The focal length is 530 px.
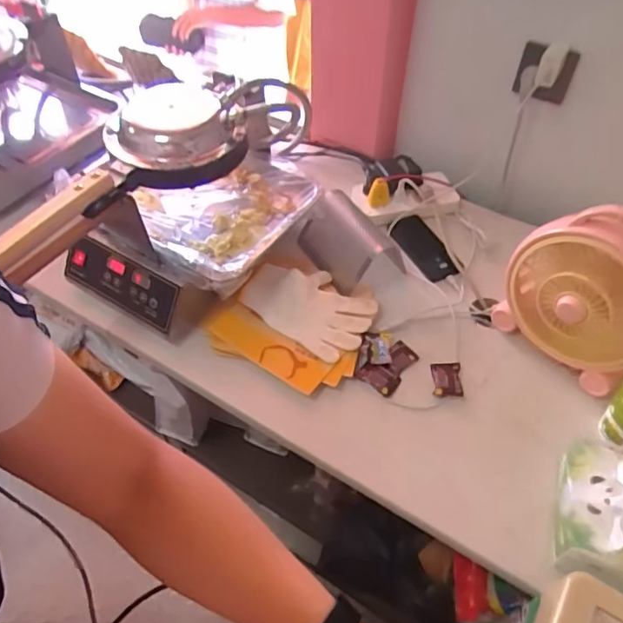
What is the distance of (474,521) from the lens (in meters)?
0.636

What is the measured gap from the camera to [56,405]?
1.131 ft

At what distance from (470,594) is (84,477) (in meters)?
0.601

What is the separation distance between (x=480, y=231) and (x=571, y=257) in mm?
209

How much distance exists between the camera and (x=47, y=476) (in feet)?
1.165

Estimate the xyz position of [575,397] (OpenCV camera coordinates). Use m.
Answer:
(0.367, 0.119, 0.733)

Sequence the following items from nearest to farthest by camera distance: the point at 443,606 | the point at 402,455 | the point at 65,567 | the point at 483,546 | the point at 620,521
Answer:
the point at 620,521
the point at 483,546
the point at 402,455
the point at 443,606
the point at 65,567

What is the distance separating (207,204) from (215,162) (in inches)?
5.83

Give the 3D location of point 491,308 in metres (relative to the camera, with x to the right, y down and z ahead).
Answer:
(0.284, -0.004, 0.834)

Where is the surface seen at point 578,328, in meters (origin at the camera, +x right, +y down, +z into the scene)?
(0.357, 0.022, 0.707)

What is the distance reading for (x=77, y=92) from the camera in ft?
3.313

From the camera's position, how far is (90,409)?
1.160 feet

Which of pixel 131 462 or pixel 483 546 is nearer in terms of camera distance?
pixel 131 462

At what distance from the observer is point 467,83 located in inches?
48.70

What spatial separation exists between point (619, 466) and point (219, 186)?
0.684 meters

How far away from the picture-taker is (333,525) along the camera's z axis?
3.317 ft

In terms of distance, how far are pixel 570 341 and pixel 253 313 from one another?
452 mm

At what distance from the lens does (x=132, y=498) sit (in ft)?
1.179

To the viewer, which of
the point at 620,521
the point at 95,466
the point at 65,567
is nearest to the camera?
the point at 95,466

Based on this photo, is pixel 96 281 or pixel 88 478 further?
pixel 96 281

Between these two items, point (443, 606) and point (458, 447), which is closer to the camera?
point (458, 447)

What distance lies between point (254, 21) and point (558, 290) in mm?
1261

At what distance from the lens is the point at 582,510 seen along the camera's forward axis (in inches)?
23.00
